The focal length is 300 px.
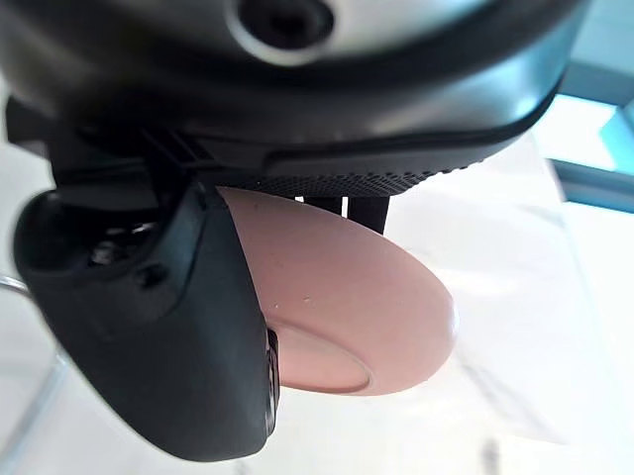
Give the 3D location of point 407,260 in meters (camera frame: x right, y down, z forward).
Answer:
(0.029, 0.004, 0.093)

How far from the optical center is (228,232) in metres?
0.062

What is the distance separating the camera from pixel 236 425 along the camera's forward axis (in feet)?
0.237

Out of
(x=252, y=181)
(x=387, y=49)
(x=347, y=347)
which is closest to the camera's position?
(x=387, y=49)

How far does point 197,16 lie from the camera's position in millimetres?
45

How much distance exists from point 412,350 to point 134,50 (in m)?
0.107

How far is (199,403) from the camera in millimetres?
64

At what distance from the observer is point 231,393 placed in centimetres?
6.8

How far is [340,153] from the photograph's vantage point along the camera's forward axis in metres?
0.048

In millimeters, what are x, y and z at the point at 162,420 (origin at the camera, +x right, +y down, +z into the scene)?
(-32, 36, 63)

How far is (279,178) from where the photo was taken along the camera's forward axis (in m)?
0.066

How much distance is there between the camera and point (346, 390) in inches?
6.30

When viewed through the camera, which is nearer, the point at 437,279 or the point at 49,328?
the point at 49,328

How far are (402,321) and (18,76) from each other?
0.103 m

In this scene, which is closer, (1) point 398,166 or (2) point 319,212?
(1) point 398,166

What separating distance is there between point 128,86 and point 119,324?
37 mm

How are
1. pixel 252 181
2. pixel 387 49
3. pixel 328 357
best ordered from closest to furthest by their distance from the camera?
pixel 387 49 < pixel 252 181 < pixel 328 357

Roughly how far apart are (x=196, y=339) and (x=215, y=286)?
0.034ft

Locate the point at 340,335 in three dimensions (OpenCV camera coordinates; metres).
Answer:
(0.007, 0.027, 0.092)

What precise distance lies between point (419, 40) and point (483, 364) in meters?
0.532

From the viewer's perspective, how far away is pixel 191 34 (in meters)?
0.037

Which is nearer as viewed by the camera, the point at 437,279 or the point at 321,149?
the point at 321,149

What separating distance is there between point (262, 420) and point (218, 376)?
0.086 feet
